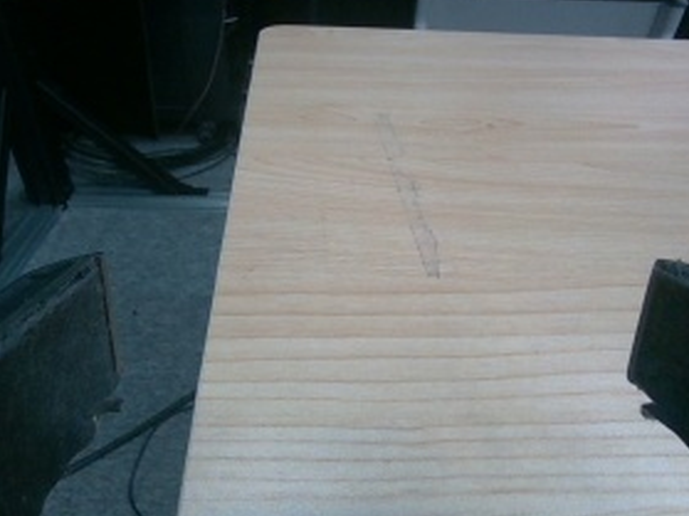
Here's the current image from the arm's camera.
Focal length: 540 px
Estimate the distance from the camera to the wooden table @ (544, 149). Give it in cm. 28.7 centimetres
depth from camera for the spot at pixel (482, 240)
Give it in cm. 22.1 centimetres
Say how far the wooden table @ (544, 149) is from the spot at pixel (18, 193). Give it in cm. 107.2 centimetres
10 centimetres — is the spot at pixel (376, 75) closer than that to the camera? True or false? false
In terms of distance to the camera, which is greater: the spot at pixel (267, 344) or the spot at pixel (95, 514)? the spot at pixel (95, 514)
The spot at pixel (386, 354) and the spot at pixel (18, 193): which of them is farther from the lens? the spot at pixel (18, 193)
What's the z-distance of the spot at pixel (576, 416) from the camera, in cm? 15.7 centimetres
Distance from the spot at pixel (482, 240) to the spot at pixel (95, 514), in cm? 56.4 centimetres
